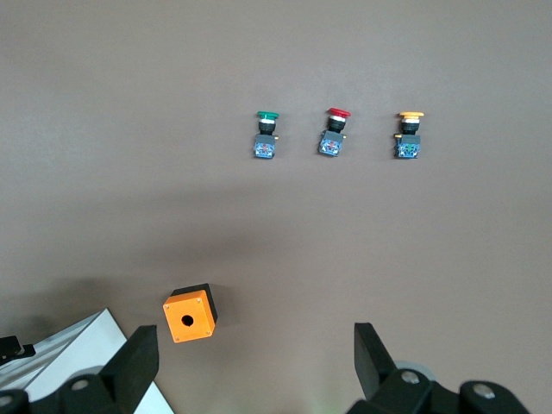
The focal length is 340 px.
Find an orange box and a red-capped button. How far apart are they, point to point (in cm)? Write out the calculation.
Orange box: at (191, 312), depth: about 59.1 cm
Red-capped button: at (334, 111), depth: about 55.8 cm
Difference across the image: about 42.7 cm
Depth difference = 59.1 - 55.8 = 3.3 cm
Distance = sqrt(difference across the image^2 + depth difference^2) = sqrt(42.7^2 + 3.3^2) = 42.8 cm
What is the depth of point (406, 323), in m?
0.66
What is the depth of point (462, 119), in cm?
58.2
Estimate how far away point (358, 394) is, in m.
0.69
